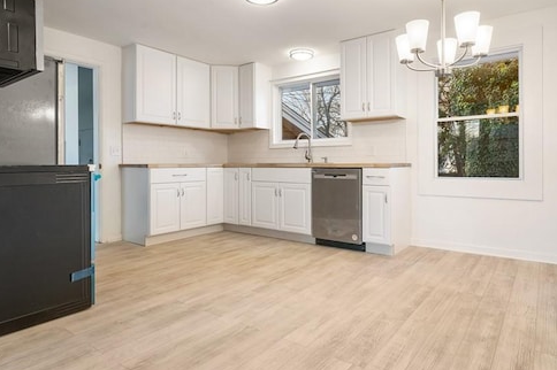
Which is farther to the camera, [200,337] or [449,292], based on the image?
[449,292]

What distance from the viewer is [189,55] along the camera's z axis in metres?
4.63

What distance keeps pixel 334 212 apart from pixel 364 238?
426mm

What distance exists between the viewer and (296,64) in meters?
4.86

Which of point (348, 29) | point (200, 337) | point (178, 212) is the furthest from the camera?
point (178, 212)

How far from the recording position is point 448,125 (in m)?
3.62

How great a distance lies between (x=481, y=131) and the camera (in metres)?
3.42

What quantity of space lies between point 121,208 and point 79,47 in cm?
185

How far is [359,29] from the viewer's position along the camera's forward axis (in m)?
3.63

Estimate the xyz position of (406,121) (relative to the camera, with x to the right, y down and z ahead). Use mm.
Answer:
(1451, -720, 3850)

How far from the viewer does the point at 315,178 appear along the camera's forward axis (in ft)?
12.7

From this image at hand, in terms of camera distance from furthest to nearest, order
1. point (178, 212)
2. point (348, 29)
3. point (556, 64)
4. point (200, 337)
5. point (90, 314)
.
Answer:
point (178, 212)
point (348, 29)
point (556, 64)
point (90, 314)
point (200, 337)

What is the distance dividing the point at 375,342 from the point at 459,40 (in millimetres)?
1767

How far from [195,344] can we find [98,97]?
137 inches

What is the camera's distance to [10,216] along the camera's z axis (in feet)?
6.39

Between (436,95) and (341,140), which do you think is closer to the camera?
(436,95)

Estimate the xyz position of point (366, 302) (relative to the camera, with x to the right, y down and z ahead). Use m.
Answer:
(0.57, 0.75, 2.22)

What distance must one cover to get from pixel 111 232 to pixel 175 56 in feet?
7.55

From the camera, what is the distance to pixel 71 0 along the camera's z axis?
3152 millimetres

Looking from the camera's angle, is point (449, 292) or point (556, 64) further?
point (556, 64)

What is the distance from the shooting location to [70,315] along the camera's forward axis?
2.17 m

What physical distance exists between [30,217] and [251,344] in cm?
136

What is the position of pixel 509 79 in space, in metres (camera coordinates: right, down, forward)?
(2.26, -1.03, 3.26)
